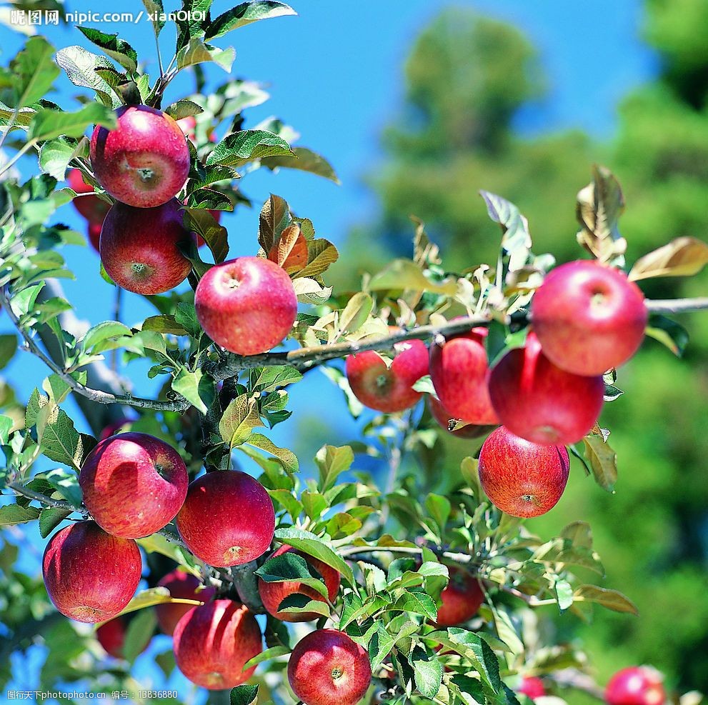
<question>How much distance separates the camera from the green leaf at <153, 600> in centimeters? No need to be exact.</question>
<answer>roughly 116cm</answer>
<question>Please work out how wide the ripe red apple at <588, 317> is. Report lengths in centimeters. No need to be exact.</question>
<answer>roughly 7cm</answer>
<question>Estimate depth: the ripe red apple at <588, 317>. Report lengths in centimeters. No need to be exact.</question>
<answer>roughly 80cm</answer>
